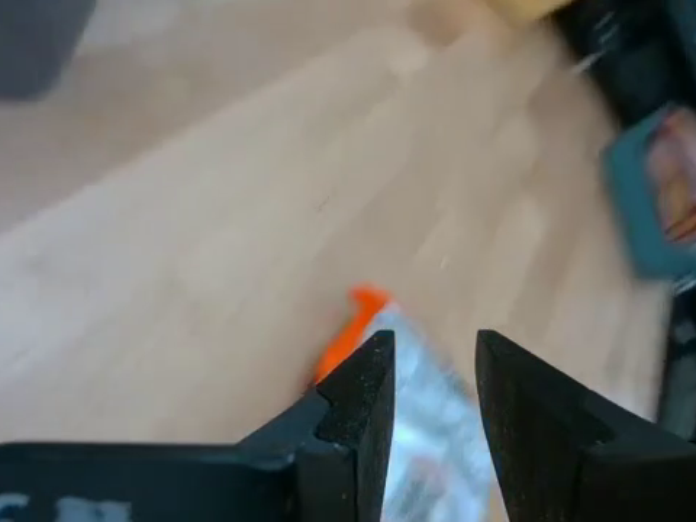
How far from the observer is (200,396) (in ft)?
0.703

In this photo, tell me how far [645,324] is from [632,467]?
58.2cm

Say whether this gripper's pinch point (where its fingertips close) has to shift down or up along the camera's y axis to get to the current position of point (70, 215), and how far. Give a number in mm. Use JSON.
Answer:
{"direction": "up", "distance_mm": 39}

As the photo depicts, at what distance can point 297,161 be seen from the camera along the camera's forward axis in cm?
28.2

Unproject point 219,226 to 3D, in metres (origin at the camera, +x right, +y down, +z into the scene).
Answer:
(-0.063, -0.017, 0.241)

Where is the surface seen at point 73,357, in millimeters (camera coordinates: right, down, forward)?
(-106, 38, 191)

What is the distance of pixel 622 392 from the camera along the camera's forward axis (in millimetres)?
449

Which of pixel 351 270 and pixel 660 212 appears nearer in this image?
pixel 351 270

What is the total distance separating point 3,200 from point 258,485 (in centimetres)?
20.4

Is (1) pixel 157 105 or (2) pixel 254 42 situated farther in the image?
(2) pixel 254 42

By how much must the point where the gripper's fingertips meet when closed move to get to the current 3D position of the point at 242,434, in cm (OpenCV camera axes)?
(-6.8, 6.0, 11.3)

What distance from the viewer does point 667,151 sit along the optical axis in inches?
19.92

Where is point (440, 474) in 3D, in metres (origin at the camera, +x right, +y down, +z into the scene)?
(0.051, 0.119, 0.255)

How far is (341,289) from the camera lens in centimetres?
27.6

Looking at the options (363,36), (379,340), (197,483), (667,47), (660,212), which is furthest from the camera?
(667,47)

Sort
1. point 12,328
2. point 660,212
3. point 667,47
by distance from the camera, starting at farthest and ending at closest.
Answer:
point 667,47 > point 660,212 > point 12,328

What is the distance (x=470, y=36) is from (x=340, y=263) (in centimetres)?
30.5

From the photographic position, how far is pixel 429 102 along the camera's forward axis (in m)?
0.378

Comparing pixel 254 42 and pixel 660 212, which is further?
pixel 660 212

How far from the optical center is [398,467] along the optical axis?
24.0 cm

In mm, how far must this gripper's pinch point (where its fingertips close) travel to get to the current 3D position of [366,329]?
165

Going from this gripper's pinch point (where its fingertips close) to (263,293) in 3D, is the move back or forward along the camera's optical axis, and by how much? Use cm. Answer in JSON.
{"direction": "forward", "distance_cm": 13.7}

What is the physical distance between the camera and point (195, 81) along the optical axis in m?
0.255

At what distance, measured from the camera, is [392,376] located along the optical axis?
8.6 centimetres

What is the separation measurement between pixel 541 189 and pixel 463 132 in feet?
0.387

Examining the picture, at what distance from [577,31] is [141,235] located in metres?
0.619

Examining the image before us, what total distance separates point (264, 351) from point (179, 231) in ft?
0.232
